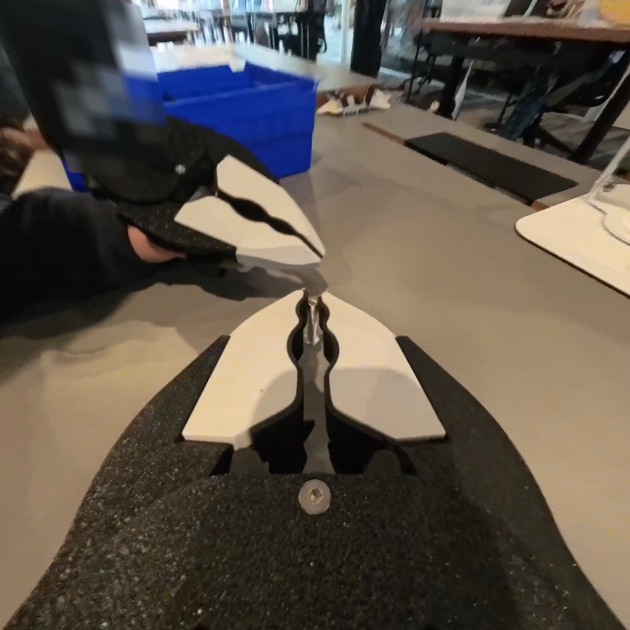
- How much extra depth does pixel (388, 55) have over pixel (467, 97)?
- 1.167 metres
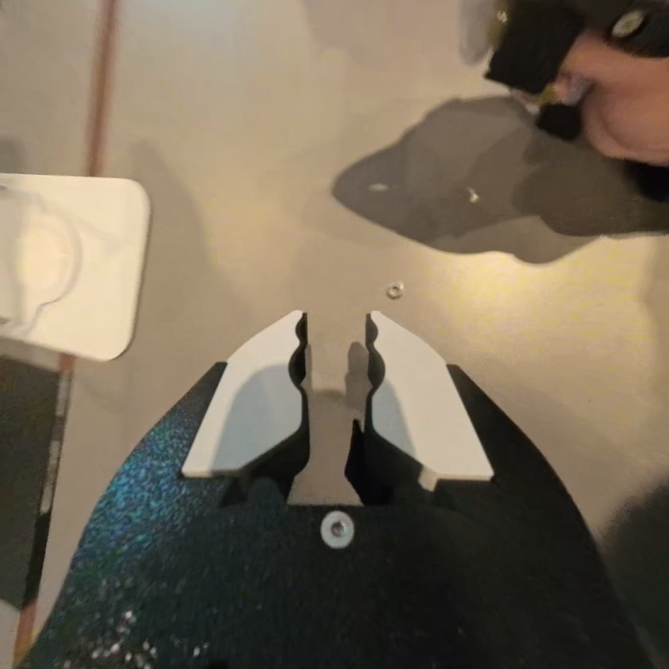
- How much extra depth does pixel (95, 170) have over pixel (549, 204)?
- 0.092 metres
